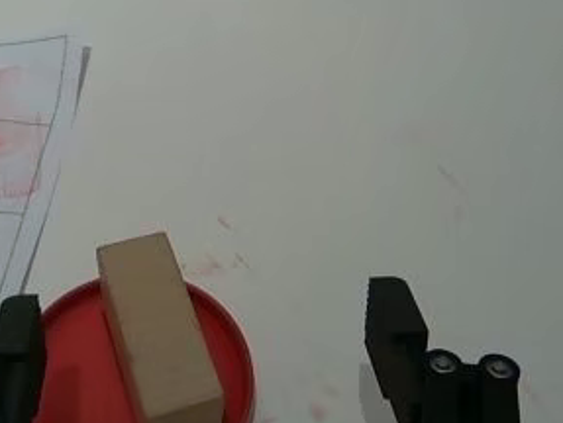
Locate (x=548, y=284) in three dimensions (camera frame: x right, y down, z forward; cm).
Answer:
(8.5, 2.3, 26.3)

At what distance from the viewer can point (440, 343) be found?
247 mm

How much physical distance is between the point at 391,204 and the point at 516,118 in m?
0.065

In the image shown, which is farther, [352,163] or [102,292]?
[352,163]

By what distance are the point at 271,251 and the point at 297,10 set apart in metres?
0.111

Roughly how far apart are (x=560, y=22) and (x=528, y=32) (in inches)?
0.64

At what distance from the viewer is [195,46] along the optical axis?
11.59 inches

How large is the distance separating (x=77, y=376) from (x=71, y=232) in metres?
0.054

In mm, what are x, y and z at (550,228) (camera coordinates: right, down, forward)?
(90, 5, 274)

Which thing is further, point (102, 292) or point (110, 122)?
point (110, 122)

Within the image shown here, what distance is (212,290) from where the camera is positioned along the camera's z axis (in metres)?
0.245

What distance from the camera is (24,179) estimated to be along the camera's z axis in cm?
25.5

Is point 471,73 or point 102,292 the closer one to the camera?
point 102,292

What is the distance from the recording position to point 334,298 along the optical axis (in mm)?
250

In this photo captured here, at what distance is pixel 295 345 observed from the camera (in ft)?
0.787

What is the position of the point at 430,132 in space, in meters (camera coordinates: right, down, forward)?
(0.054, -0.030, 0.288)

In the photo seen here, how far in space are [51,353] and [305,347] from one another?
0.244 ft

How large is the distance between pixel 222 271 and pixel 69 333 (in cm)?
5.3

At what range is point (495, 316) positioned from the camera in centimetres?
25.5

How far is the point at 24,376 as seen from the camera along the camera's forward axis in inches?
6.04

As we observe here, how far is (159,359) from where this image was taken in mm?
184
